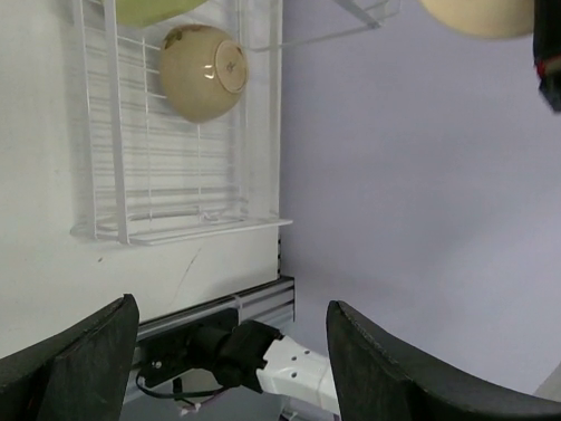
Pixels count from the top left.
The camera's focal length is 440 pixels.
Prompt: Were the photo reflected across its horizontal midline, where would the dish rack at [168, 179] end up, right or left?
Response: left

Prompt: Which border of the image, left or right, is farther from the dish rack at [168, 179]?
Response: right

